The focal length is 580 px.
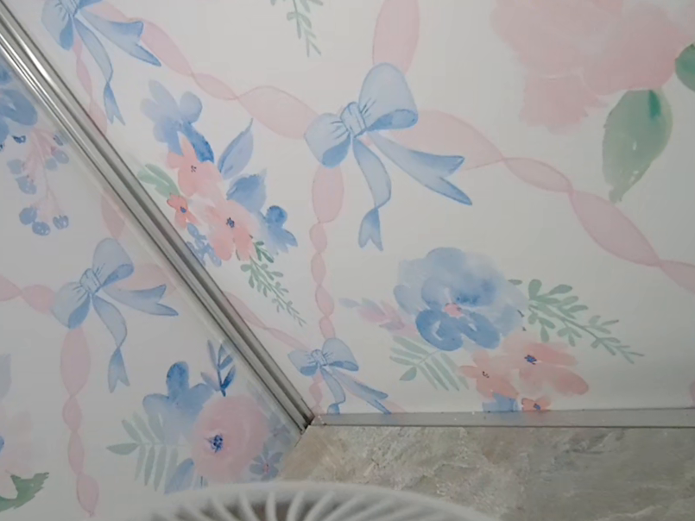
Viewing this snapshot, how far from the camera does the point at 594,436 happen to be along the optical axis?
649mm

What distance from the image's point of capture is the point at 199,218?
84.4 centimetres

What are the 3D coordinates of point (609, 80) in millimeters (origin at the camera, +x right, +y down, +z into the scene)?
(186, -118, 455)

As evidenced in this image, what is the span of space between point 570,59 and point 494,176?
0.375ft

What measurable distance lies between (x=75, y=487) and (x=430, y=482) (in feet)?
1.585

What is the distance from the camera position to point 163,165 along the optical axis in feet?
2.706

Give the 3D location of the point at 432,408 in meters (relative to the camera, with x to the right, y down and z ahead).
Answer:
(0.112, 0.194, 0.799)

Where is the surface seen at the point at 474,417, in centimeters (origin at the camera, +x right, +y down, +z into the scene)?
(16.1, 19.3, 75.5)

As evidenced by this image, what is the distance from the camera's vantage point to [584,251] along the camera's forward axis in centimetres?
53.6

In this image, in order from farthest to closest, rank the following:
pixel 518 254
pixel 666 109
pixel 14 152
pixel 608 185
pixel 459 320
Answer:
1. pixel 14 152
2. pixel 459 320
3. pixel 518 254
4. pixel 608 185
5. pixel 666 109

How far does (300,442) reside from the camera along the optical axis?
977 millimetres

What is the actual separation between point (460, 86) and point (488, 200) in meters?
0.102

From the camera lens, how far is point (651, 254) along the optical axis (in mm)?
503

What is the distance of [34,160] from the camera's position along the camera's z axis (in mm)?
814

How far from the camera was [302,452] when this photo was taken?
0.951 metres

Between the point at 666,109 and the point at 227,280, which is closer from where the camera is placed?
the point at 666,109

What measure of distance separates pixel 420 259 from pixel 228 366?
1.447ft

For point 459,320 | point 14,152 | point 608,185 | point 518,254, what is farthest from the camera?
point 14,152

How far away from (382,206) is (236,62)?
21.5 cm

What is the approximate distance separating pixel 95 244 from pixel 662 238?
28.46 inches

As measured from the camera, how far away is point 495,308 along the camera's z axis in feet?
2.073

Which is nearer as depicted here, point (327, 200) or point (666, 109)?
point (666, 109)
